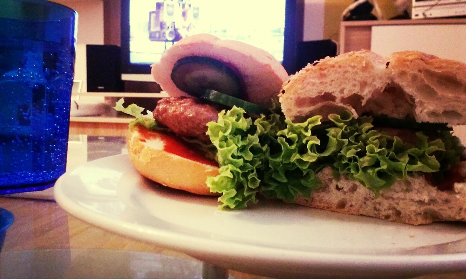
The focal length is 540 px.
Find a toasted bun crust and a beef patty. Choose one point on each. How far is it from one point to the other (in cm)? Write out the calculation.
Toasted bun crust: pixel (231, 54), depth ≈ 39.4 cm
Beef patty: pixel (186, 116), depth ≈ 38.2 cm
Offset across the image ≈ 5.6 cm
Depth offset = 39.4 − 38.2 = 1.2 cm
Total distance = √(offset across the image² + depth offset²) = √(5.6² + 1.2²) = 5.7 cm
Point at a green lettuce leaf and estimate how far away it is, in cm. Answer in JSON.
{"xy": [236, 158], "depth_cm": 34.4}
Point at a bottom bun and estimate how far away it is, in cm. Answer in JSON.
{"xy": [169, 161], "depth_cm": 36.8}
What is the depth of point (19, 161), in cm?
33.8
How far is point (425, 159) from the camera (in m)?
0.338
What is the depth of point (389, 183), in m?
0.339
